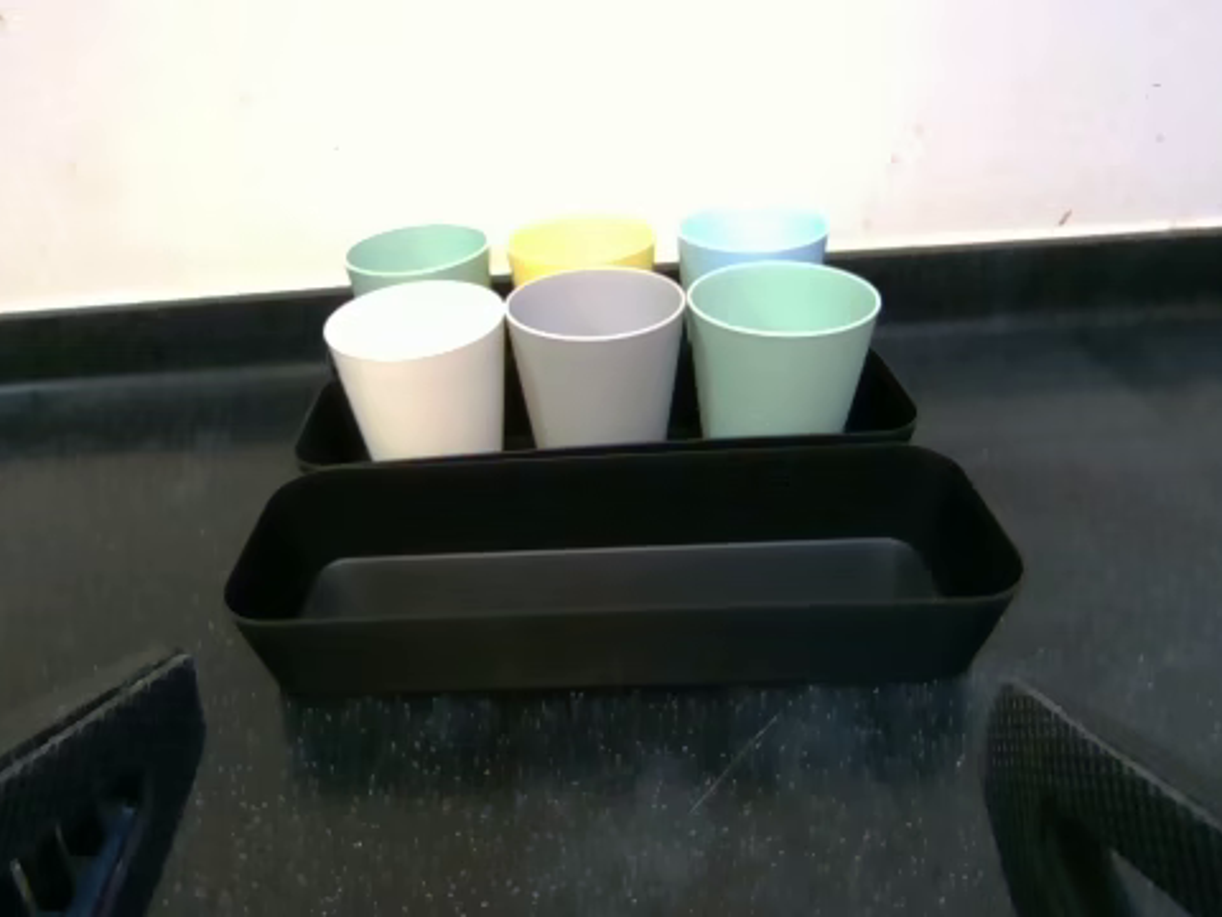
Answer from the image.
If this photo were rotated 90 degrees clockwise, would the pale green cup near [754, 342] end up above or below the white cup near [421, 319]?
below
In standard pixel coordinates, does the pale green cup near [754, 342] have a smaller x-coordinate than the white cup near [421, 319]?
no
